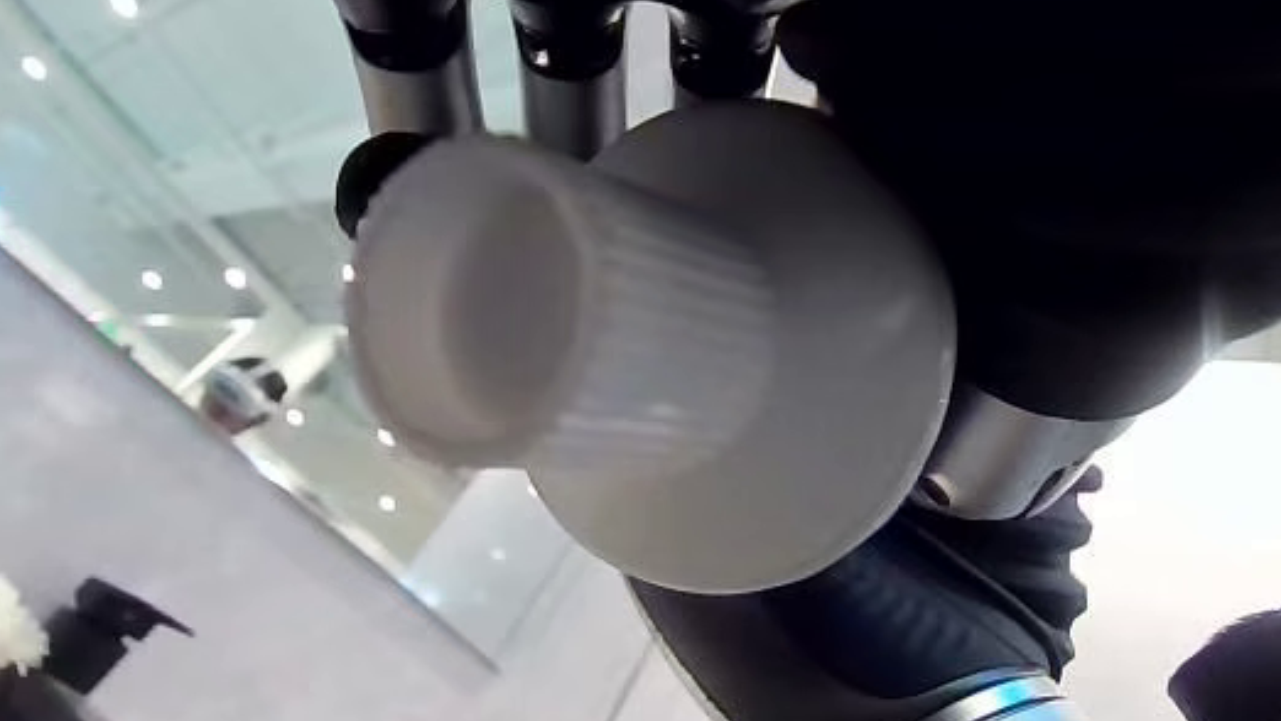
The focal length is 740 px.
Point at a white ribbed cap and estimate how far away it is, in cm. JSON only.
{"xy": [550, 315], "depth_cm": 5.2}
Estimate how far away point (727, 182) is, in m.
0.070
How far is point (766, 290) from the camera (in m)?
0.065
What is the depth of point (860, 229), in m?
0.064
